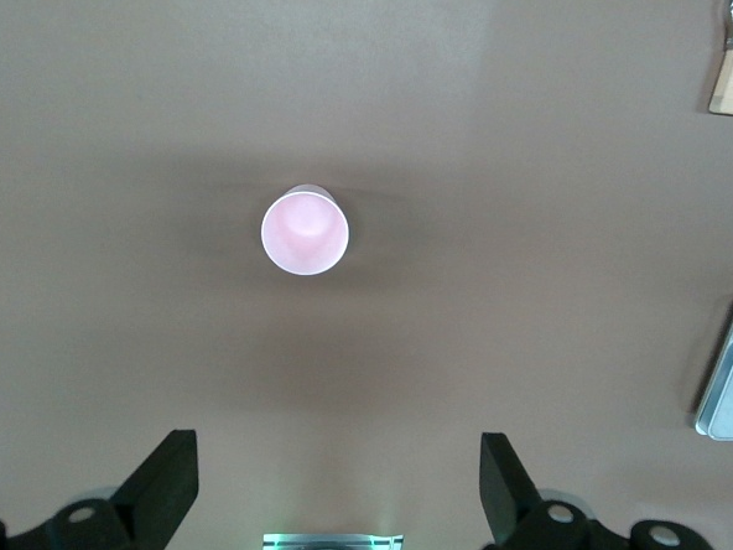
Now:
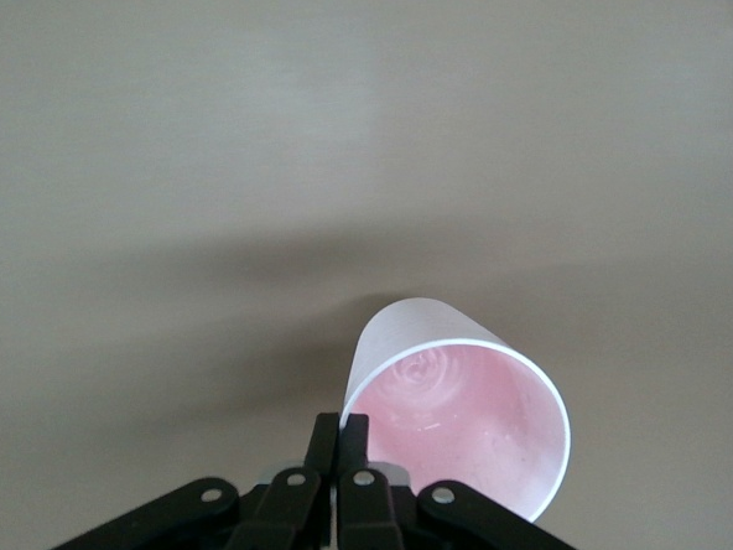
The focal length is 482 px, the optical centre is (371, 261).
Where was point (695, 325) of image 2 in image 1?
[631, 225]
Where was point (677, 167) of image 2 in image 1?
[648, 126]
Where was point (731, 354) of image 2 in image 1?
[647, 248]
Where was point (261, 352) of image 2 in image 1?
[382, 179]
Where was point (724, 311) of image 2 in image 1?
[651, 221]
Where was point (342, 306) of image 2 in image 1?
[433, 163]
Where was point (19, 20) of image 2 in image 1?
out of view
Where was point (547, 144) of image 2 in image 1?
[575, 94]
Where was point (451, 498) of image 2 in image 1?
on the gripper
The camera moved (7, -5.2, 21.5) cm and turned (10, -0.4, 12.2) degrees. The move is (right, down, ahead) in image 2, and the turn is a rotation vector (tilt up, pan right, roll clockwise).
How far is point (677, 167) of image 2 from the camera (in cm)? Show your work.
Match in image 1: (648, 126)
Lens distortion: small
Corrected for the turn = (648, 126) rotated by (-10, 0.4, -12.2) degrees = (616, 159)
Shift in x = 616 - 677 = -61 px
Pixels from centre = 616 - 371 = 245 px
Depth = (focal length · move right - pixels from centre · move ahead) / shift = (482 · 7 - 245 · 21.5) / (-61) = (3374 - 5267.5) / (-61) = -1893.5 / (-61) = 31.0 cm
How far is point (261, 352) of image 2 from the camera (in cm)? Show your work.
Match in image 1: (382, 179)
Lens distortion: small
Corrected for the turn = (382, 179) rotated by (-10, 0.4, -12.2) degrees = (377, 262)
Shift in x = 377 - 261 = 116 px
Pixels from centre = 377 - 371 = 6 px
Depth = (focal length · move right - pixels from centre · move ahead) / shift = (482 · 7 - 6 · 21.5) / 116 = (3374 - 129) / 116 = 3245 / 116 = 28.0 cm
